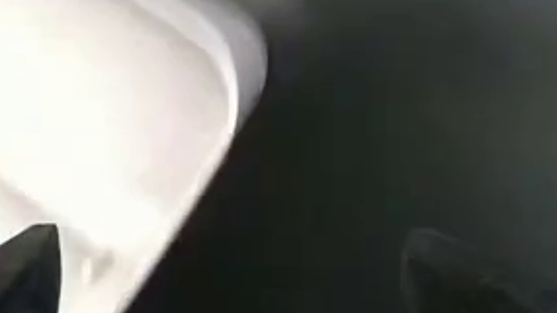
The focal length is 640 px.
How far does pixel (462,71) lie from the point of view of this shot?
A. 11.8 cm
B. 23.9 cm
B

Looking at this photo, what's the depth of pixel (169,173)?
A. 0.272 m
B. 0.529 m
A

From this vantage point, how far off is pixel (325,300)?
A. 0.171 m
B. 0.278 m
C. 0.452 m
B

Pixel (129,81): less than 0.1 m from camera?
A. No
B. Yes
A

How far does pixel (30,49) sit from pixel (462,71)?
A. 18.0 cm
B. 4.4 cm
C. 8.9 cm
A

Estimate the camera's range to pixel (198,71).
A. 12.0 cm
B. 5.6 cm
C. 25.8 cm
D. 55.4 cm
C

